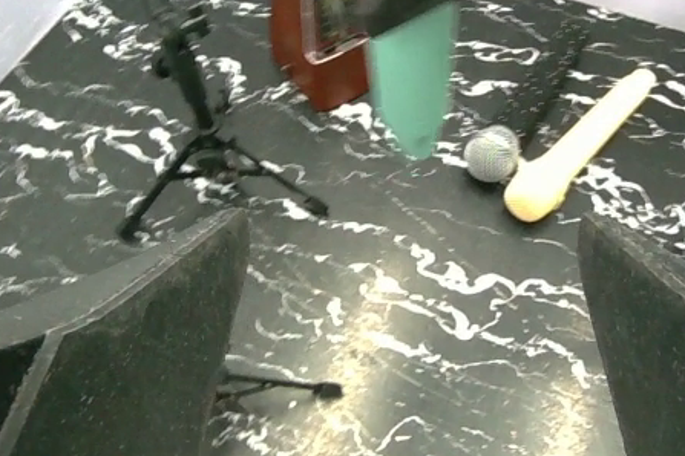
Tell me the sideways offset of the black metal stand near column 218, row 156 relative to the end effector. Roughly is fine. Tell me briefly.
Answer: About 16 cm left.
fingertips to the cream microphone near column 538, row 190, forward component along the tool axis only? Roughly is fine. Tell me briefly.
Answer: 24 cm from the fingertips.
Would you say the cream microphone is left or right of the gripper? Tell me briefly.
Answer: Right, judging by the image.
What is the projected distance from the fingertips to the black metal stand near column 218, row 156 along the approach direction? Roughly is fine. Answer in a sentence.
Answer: It's 23 cm.
